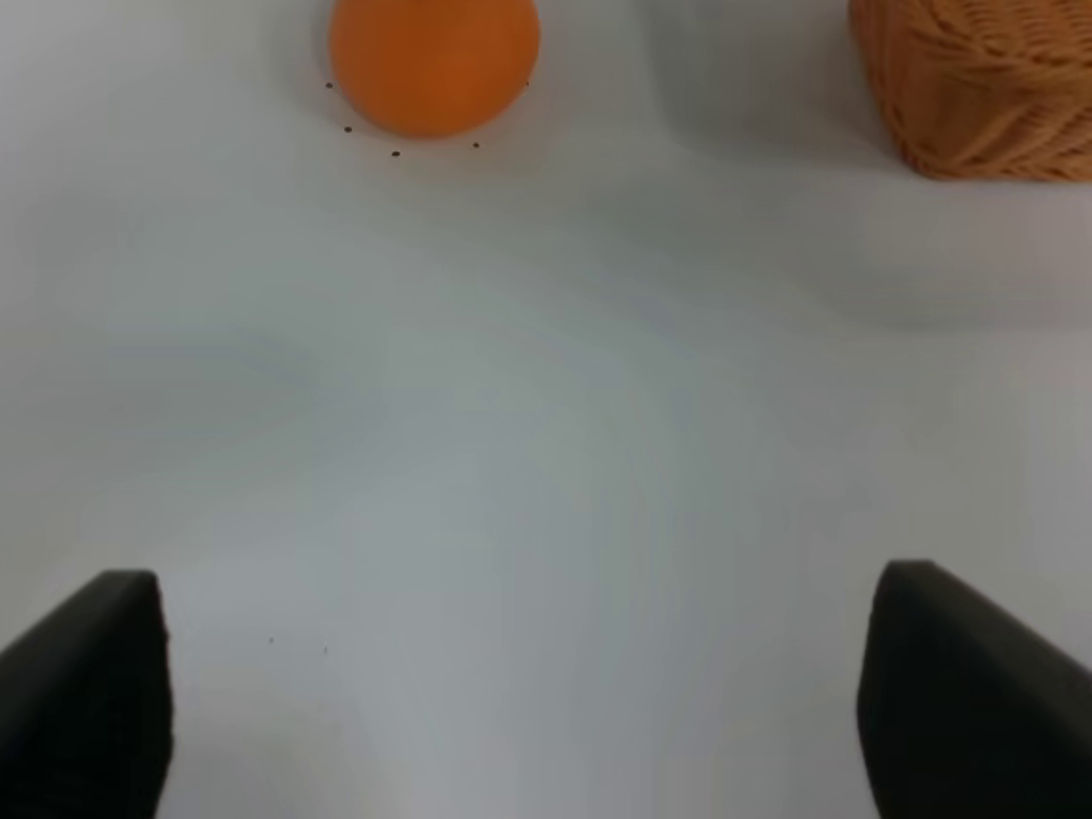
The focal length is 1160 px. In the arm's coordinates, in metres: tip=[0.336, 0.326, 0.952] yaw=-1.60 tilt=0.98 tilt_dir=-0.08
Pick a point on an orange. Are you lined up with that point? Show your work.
Orange: pixel (435, 33)
Spot straight below the gripper: below the picture
Gap right in the picture ≈ -0.008 m
Gap up in the picture ≈ 0.301 m
Picture right, in the arm's axes = (cos(yaw), sin(yaw)) = (cos(-1.60), sin(-1.60)) = (-0.029, -1.000)
Picture up, in the arm's axes = (-sin(yaw), cos(yaw)) = (1.000, -0.029)
Move = gap right · picture right + gap up · picture up = -0.008 · (-0.029, -1.000) + 0.301 · (1.000, -0.029) = (0.301, -0.001) m
New position = tip + move = (0.336, 0.326) + (0.301, -0.001) = (0.637, 0.325) m
Length of the move = √(0.301² + (-0.001)²) = 0.301 m
Lined up (within 0.02 m)? 0.301 ≥ 0.02, so no
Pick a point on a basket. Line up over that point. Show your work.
Basket: pixel (969, 41)
Spot straight below the gripper: below the picture
Gap right in the picture ≈ 0.171 m
Gap up in the picture ≈ 0.264 m
Picture right, in the arm's axes = (cos(yaw), sin(yaw)) = (cos(-1.60), sin(-1.60)) = (-0.029, -1.000)
Picture up, in the arm's axes = (-sin(yaw), cos(yaw)) = (1.000, -0.029)
Move = gap right · picture right + gap up · picture up = 0.171 · (-0.029, -1.000) + 0.264 · (1.000, -0.029) = (0.259, -0.179) m
New position = tip + move = (0.336, 0.326) + (0.259, -0.179) = (0.595, 0.147) m
Length of the move = √(0.259² + (-0.179)²) = 0.315 m
Lined up already (within 0.02 m)? 0.315 ≥ 0.02, so no
